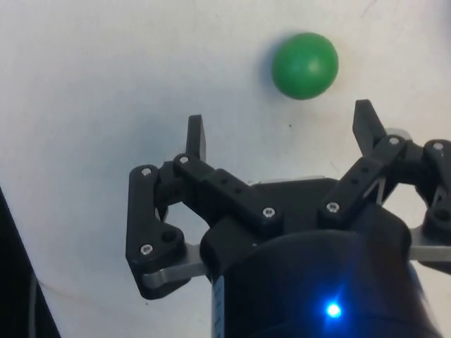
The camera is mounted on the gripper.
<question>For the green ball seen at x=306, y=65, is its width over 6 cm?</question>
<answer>no</answer>
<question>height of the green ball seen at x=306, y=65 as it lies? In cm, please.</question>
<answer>I'd say 4.0 cm.</answer>
